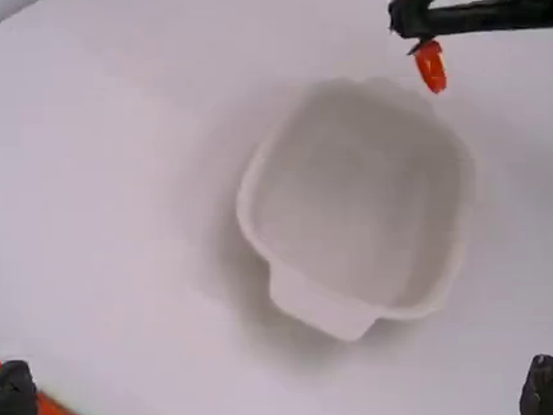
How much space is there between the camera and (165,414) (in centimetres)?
25.4

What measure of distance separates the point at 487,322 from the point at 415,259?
0.205ft

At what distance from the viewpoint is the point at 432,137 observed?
39.0cm

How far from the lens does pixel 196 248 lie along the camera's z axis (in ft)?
1.043

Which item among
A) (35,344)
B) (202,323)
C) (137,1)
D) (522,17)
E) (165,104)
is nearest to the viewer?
(522,17)

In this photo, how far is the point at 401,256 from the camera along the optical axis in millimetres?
353

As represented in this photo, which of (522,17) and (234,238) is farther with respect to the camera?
(234,238)

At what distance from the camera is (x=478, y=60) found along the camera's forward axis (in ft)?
1.815

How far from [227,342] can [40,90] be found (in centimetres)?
23.8

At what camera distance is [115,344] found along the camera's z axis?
0.270m

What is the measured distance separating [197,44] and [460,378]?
0.345 m

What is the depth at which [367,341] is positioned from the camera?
0.306m

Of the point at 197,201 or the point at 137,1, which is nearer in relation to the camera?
the point at 197,201

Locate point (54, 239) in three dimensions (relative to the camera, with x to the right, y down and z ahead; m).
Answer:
(-0.133, 0.019, 0.298)

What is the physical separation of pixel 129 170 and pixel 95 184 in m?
0.026

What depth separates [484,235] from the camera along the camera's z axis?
0.387 meters

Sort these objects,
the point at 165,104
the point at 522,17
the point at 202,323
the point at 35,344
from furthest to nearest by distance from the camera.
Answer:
the point at 165,104 → the point at 202,323 → the point at 35,344 → the point at 522,17

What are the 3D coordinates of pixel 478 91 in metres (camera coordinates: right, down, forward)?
(0.208, -0.120, 0.512)

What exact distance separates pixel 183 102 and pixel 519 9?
0.835 feet

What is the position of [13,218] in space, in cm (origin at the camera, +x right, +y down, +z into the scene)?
(-15.9, 0.7, 30.0)

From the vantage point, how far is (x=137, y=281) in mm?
294

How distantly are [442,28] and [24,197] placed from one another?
0.854ft
